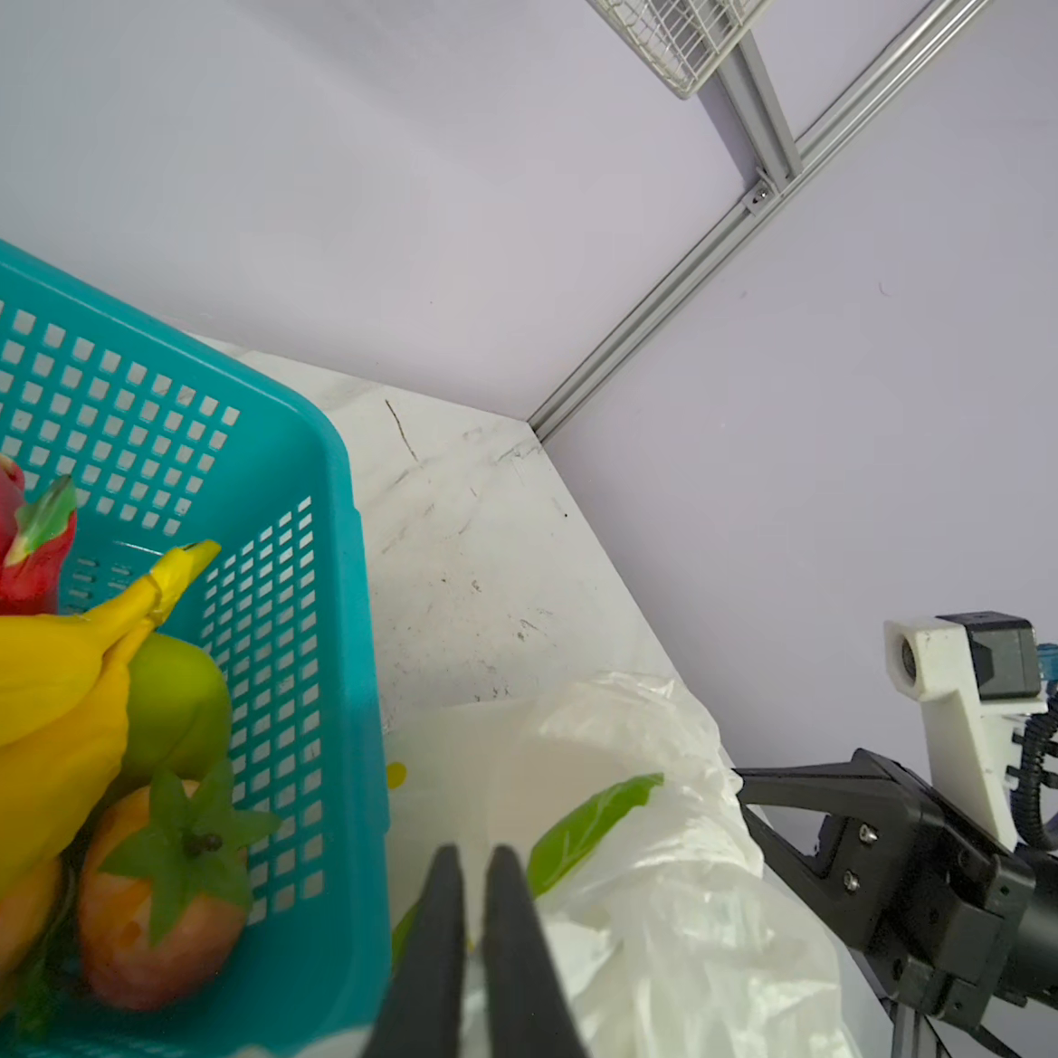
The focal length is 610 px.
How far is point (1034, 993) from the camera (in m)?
0.246
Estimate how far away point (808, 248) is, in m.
0.671
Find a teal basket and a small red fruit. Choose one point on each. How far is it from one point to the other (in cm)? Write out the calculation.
Teal basket: pixel (192, 450), depth ≈ 30.0 cm
Small red fruit: pixel (162, 910), depth ≈ 17.4 cm
Gap across the image ≈ 14.8 cm
Depth gap = 30.0 − 17.4 = 12.6 cm
Straight-line distance = √(gap across the image² + depth gap²) = √(14.8² + 12.6²) = 19.4 cm
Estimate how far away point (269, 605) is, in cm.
28.5
